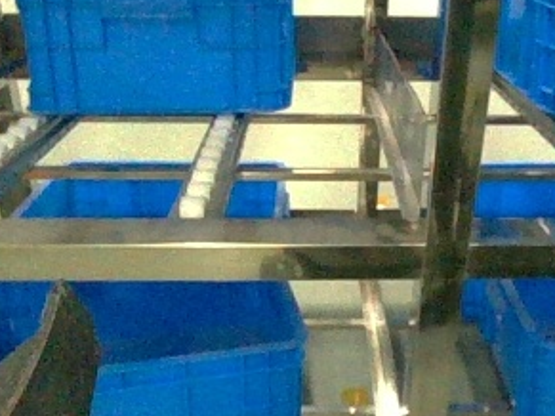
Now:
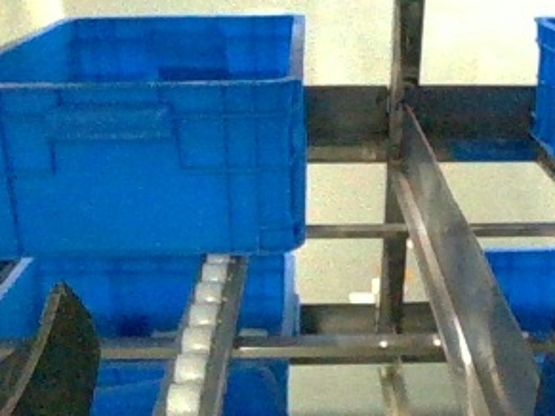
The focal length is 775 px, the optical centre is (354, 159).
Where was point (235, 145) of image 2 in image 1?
[239, 27]
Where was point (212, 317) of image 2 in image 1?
[222, 145]
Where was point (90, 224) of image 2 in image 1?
[131, 87]
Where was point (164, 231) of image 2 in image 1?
[186, 94]
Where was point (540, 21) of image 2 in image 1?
out of view
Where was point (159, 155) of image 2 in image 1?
[183, 33]
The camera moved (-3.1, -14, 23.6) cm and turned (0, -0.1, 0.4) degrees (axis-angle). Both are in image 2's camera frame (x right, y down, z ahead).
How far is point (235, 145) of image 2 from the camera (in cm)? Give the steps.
In image 1: (239, 27)
Lens distortion: small
Without the rotation = (239, 27) rotated by (0, 0.1, -0.4) degrees = (239, 28)
Shift in y = 28 - 145 = -117 px
Pixels from centre = 28 - 159 = -131 px
Depth = (focal length * move down - pixels from centre * move ahead) / shift = (775 * (-14) - (-131) * 23.6) / (-117) = (-10850 - (-3091.6)) / (-117) = -7758.4 / (-117) = 66.3 cm
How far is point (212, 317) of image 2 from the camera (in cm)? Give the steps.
In image 1: (222, 145)
Lens distortion: small
Without the rotation = (222, 145) rotated by (0, 0.1, -0.4) degrees = (223, 146)
Shift in y = 146 - 317 = -171 px
Pixels from centre = 146 - 159 = -13 px
Depth = (focal length * move down - pixels from centre * move ahead) / shift = (775 * (-14) - (-13) * 23.6) / (-171) = (-10850 - (-306.8)) / (-171) = -10543.2 / (-171) = 61.7 cm
